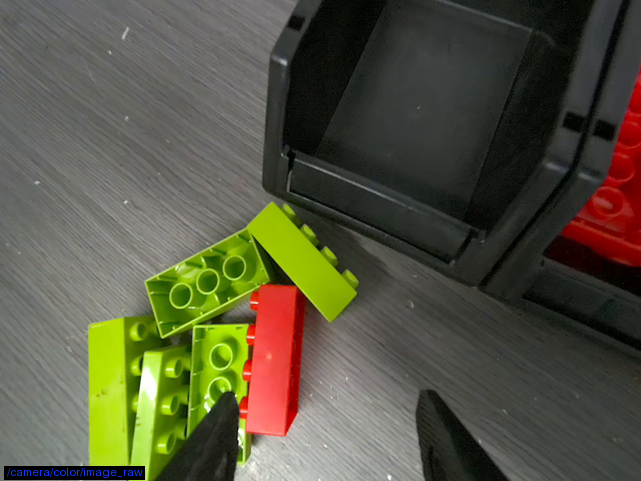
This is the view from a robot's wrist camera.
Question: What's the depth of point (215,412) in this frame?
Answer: 3.4 inches

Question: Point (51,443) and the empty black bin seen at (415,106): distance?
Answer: 11.4 inches

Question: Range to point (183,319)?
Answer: 7.0 inches

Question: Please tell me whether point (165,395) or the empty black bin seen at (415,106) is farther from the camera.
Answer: The empty black bin seen at (415,106)

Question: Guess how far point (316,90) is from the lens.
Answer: 6.3 inches

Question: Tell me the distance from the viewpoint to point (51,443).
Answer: 7.5 inches

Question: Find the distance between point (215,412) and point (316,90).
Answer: 5.5 inches

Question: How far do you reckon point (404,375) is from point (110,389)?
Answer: 5.9 inches

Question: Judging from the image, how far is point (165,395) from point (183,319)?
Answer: 1.4 inches

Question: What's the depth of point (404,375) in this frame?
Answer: 6.8 inches

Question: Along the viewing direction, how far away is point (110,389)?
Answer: 6.3 inches

